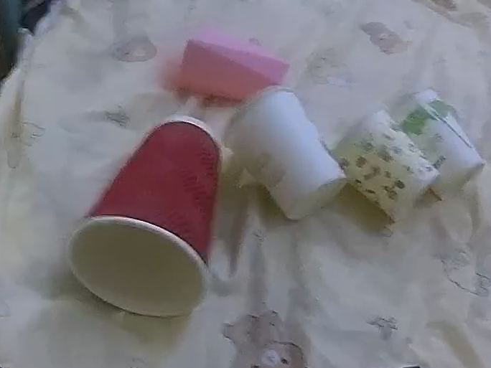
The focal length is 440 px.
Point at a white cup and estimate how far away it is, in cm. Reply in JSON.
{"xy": [272, 136], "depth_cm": 30.5}
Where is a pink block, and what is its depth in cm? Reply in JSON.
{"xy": [220, 64], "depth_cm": 38.4}
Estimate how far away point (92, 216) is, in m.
0.245
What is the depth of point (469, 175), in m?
0.322
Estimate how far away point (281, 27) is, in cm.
50.0
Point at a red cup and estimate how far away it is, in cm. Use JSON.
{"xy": [141, 249], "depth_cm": 24.1}
